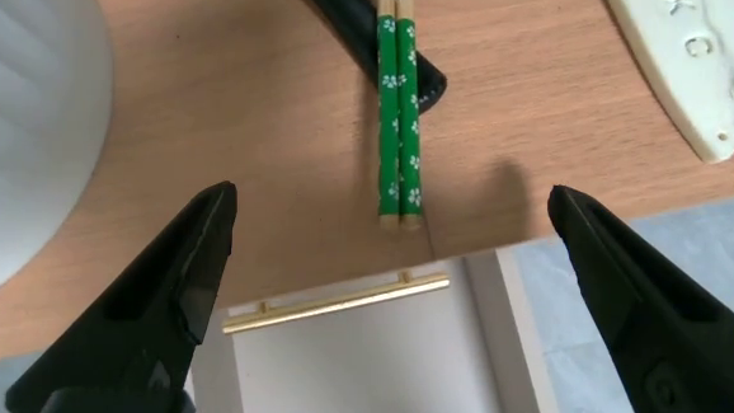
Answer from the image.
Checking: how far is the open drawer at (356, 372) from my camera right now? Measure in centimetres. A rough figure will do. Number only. 54
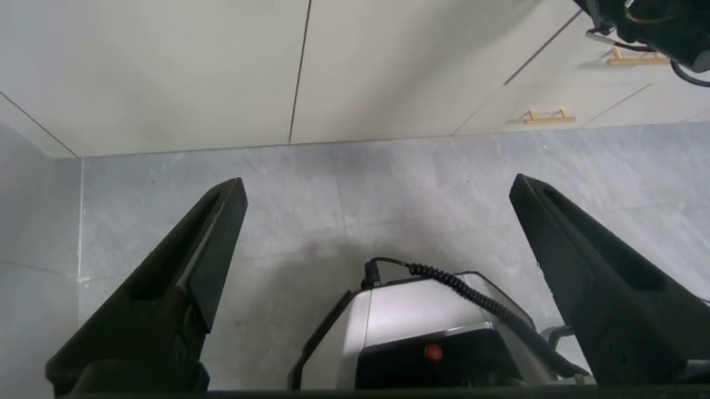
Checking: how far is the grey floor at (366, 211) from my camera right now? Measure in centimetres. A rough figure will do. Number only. 92
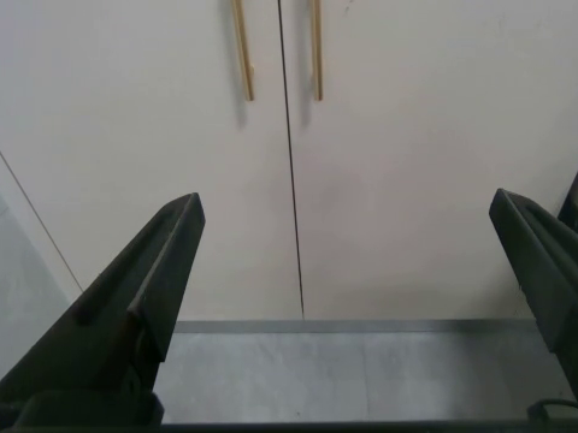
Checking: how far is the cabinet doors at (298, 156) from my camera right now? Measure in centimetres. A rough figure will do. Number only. 55
